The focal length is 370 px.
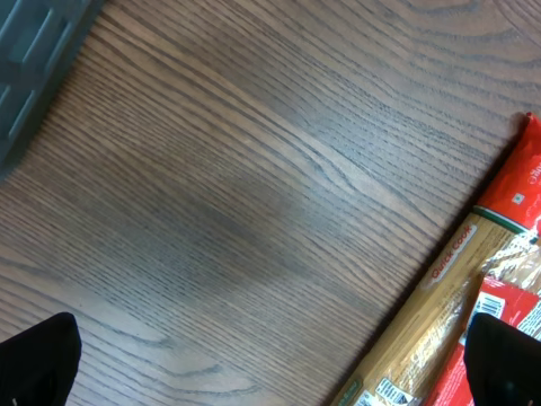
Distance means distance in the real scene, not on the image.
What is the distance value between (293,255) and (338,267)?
0.104 feet

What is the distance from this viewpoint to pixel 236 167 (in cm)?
23.0

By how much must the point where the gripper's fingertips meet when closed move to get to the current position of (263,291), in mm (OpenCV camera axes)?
(-3, 25, 149)

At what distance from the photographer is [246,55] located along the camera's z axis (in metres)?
0.220

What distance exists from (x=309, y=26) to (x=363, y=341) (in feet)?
0.684

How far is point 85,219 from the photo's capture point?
0.756 feet

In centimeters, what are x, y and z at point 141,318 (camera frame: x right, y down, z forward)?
(-8.6, 7.7, 24.3)

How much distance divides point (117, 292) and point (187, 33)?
16.9cm

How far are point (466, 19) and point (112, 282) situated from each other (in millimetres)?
278

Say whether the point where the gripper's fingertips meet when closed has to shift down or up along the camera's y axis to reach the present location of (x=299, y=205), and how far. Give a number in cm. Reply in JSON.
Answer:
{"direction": "up", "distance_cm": 3.2}

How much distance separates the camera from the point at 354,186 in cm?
23.6

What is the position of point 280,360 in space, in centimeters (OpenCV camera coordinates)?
(0.7, 10.9, 25.3)

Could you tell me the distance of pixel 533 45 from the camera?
0.749ft

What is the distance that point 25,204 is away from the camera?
0.745 ft

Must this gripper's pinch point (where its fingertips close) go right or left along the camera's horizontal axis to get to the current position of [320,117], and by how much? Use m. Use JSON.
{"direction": "right", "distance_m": 0.033}

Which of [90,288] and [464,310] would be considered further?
[90,288]

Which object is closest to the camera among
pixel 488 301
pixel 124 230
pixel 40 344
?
pixel 40 344

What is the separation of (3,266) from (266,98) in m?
0.200

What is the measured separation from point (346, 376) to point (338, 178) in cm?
14.0

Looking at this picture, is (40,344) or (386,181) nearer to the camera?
(40,344)

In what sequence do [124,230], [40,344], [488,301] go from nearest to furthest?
[40,344] → [488,301] → [124,230]

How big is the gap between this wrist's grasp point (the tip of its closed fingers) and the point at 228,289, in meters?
0.152

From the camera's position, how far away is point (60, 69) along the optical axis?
20.3cm

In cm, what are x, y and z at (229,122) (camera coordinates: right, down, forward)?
(-2.5, -5.0, 22.5)

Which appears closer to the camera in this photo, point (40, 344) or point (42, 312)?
point (40, 344)

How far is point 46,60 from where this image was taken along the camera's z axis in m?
0.183

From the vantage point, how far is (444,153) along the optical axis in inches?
9.28
